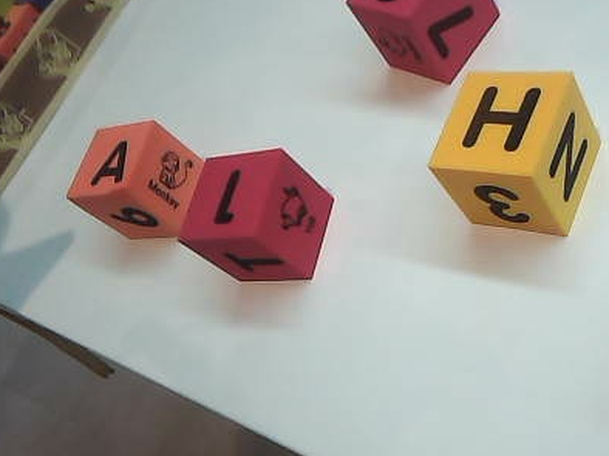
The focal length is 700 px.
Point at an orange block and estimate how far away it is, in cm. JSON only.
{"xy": [135, 180], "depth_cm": 40.2}
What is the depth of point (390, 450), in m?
0.304
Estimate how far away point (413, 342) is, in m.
0.323
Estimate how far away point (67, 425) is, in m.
1.516
